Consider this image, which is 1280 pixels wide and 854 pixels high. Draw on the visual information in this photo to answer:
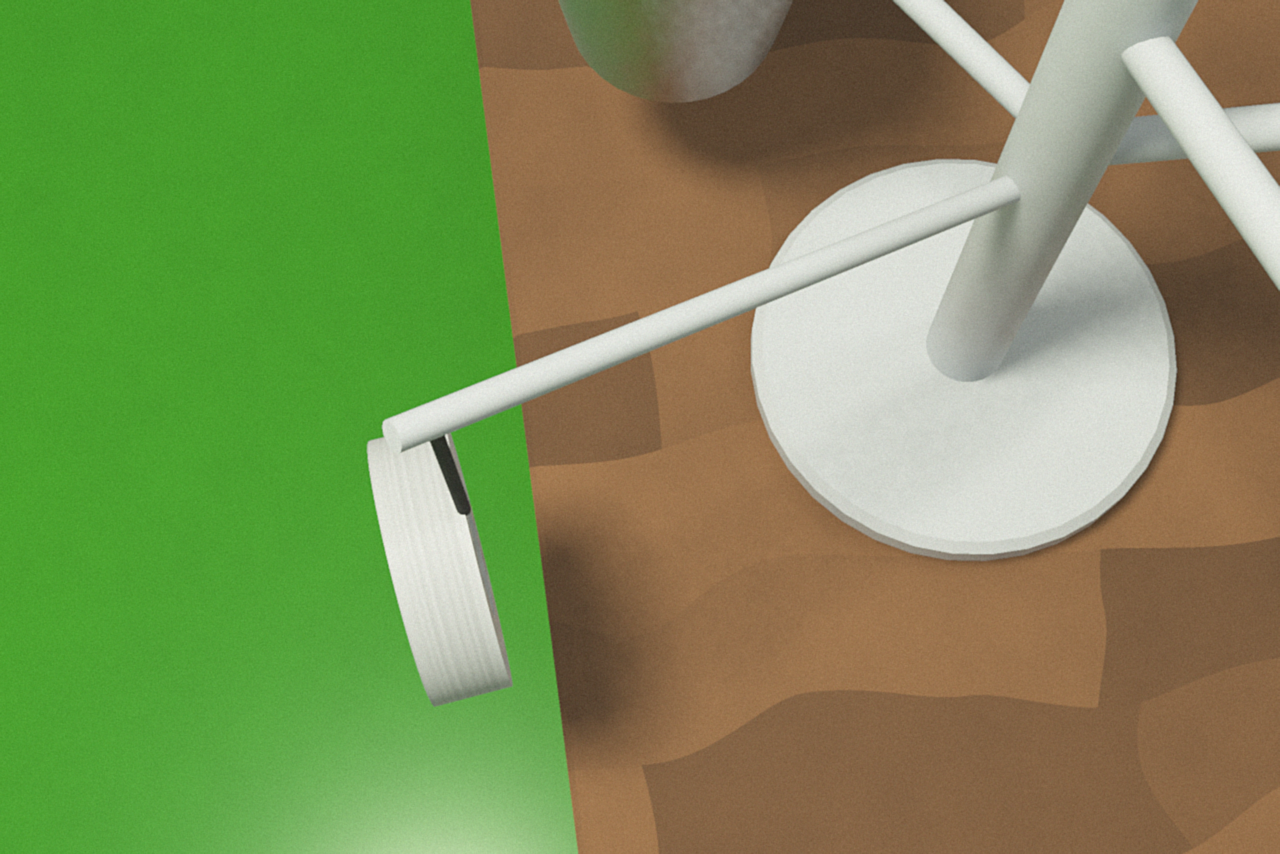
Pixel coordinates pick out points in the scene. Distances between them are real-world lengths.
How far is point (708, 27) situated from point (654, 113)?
0.424 feet

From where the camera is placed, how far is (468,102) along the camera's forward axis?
141.0 centimetres

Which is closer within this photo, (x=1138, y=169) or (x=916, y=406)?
(x=916, y=406)

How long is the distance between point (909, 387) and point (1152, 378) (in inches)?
2.91

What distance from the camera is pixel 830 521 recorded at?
0.524 metres

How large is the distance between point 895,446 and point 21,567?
0.945 metres

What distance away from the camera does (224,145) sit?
55.07 inches

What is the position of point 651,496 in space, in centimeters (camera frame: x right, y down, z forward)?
(0.4, 2.1, 52.7)

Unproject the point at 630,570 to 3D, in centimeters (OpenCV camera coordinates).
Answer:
(-0.3, 4.3, 52.0)

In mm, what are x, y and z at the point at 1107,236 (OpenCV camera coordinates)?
(146, -59, 539)

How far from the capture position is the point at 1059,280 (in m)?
0.534

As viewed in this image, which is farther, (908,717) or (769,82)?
(769,82)

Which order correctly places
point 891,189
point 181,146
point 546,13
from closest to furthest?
1. point 891,189
2. point 546,13
3. point 181,146

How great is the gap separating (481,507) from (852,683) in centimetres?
81.3

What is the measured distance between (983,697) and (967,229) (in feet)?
0.476

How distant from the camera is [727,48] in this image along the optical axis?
0.459 meters

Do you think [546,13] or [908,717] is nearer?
[908,717]

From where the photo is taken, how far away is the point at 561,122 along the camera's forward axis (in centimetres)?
56.8

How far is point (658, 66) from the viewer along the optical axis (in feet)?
1.528

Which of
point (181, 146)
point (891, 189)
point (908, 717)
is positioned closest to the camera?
point (908, 717)

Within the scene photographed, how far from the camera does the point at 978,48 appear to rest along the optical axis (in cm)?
39.7

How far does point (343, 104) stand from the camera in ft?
4.626

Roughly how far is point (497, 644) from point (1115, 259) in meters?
0.252
